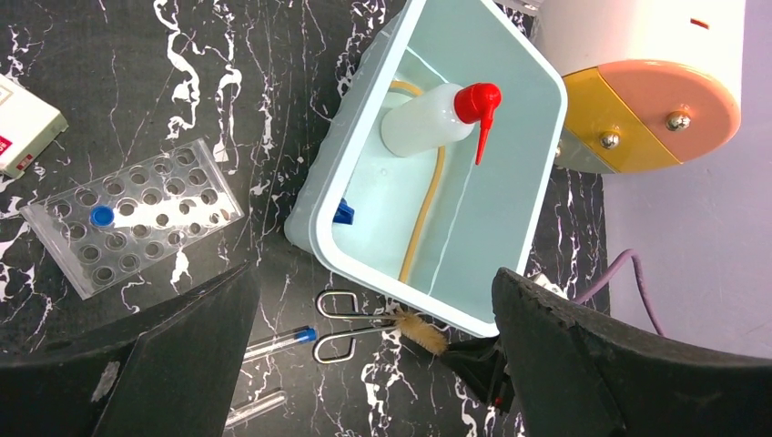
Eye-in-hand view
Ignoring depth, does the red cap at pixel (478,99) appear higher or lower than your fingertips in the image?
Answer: Higher.
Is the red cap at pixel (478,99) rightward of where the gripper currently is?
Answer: Yes.
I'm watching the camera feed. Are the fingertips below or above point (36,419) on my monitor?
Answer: Above.
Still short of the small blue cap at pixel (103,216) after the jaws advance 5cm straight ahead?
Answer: Yes.
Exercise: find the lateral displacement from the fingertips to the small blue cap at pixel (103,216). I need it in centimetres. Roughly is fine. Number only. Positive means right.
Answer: -18
